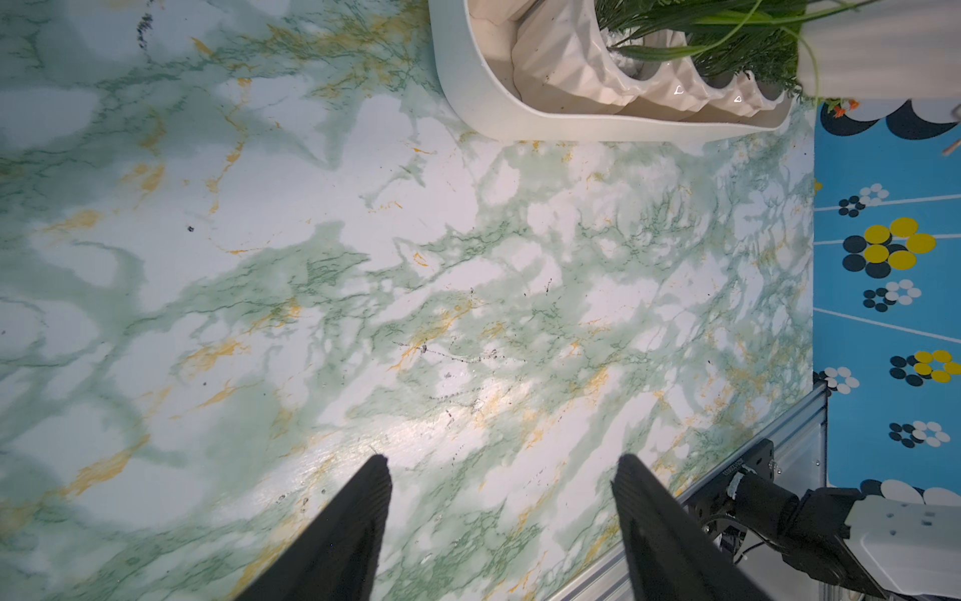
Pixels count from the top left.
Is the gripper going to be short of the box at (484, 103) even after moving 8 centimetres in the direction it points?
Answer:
Yes.
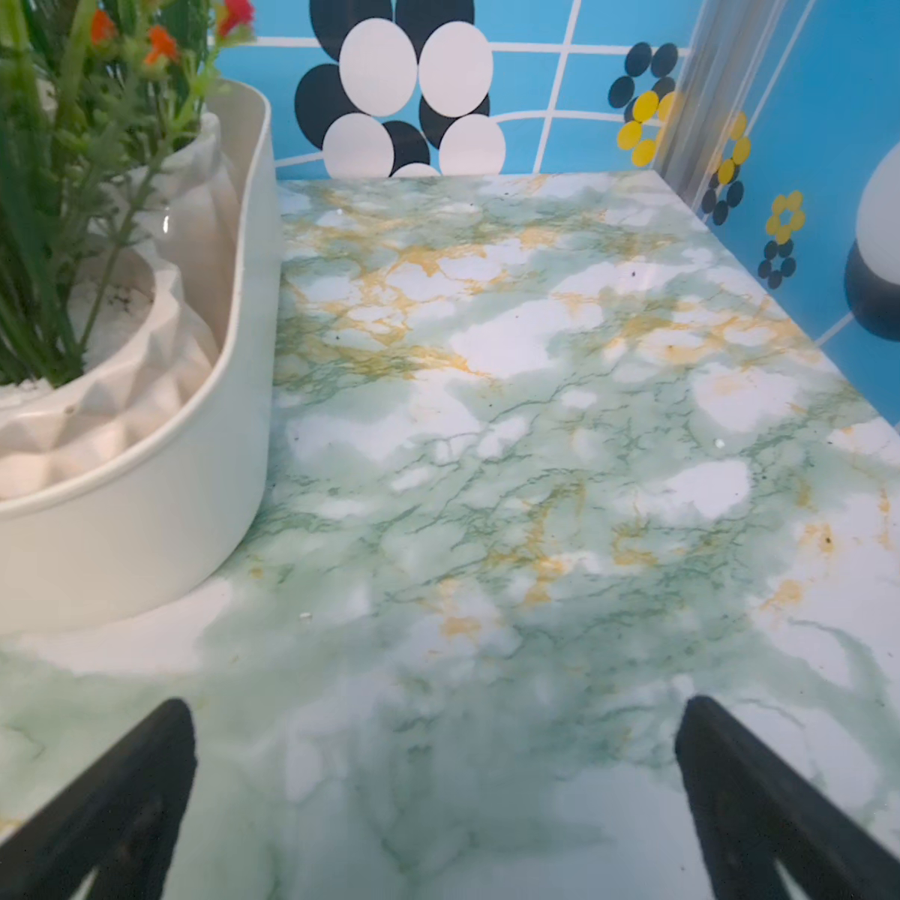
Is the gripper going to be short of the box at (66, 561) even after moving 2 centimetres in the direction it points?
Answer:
Yes.
